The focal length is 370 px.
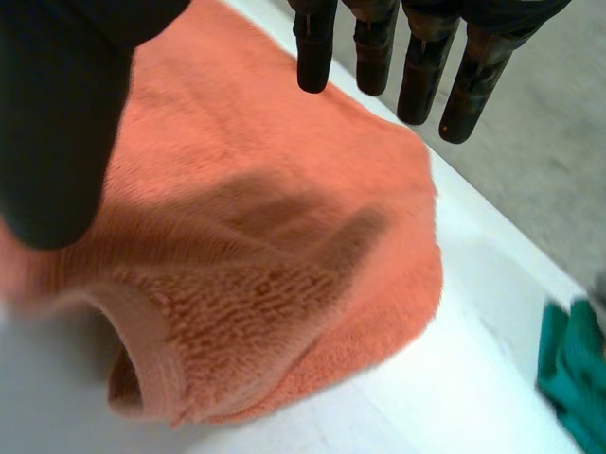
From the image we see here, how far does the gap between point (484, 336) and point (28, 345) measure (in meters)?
0.284

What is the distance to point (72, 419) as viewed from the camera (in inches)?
4.19

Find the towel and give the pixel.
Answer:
[285,237]

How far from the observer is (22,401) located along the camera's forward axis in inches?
4.06

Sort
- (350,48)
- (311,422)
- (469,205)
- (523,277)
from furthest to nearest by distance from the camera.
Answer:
(350,48) > (469,205) > (523,277) > (311,422)

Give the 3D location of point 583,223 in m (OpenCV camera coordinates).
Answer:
(0.439, 0.000, 0.570)

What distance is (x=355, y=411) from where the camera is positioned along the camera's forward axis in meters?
0.166

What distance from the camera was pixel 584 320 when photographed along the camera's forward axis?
33.2cm

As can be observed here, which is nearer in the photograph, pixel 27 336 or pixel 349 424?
pixel 27 336

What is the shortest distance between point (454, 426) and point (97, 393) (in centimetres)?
17.5

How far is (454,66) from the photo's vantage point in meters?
0.591

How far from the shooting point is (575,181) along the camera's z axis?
1.837 feet

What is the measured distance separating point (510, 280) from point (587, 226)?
0.904ft

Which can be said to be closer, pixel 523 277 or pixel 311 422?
pixel 311 422

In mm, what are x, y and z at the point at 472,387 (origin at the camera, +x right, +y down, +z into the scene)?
(107, 101, 229)

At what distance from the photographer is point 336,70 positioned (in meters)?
0.625

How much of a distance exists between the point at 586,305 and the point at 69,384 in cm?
43.4

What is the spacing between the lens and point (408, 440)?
0.172 meters
